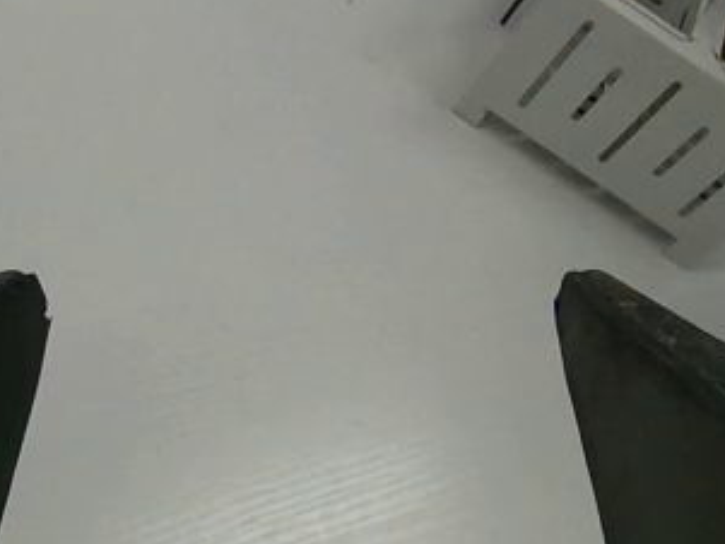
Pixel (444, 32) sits 655 mm from the camera.
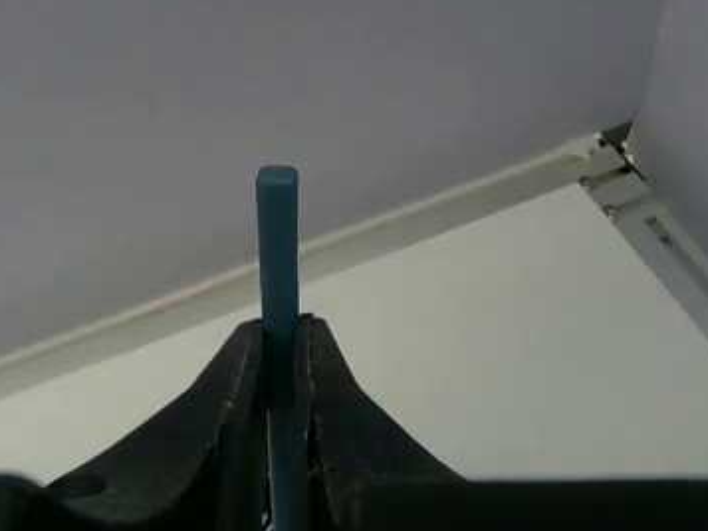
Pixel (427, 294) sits 499 mm from the camera.
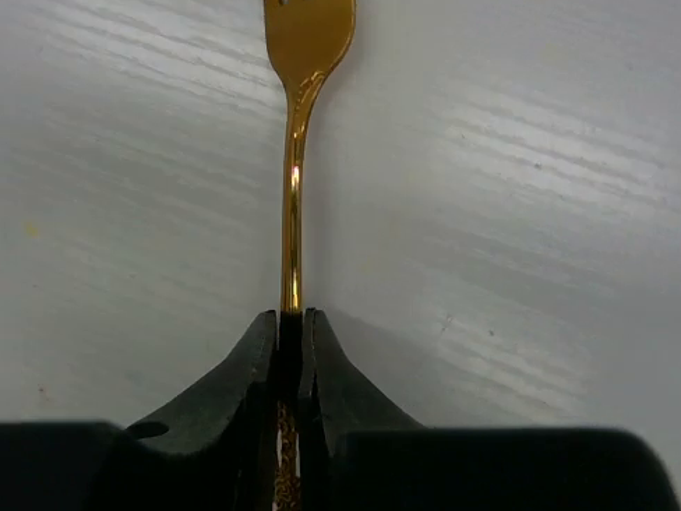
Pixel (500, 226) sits 150 mm from the camera.
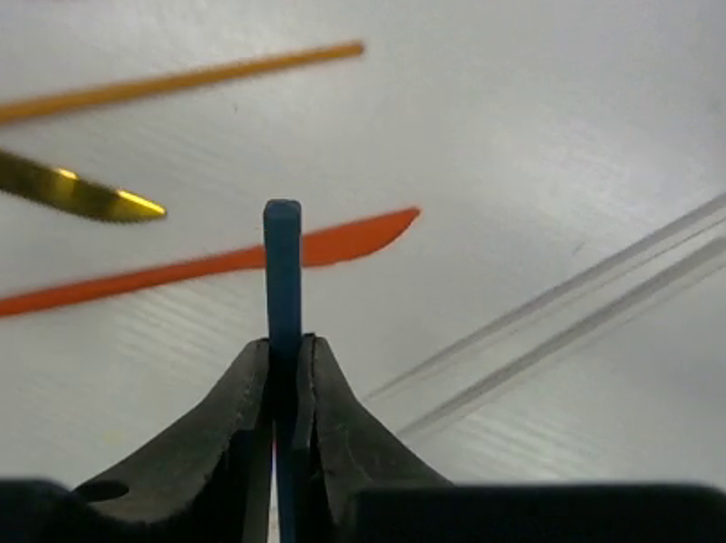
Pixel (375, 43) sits 254 mm from the camera.
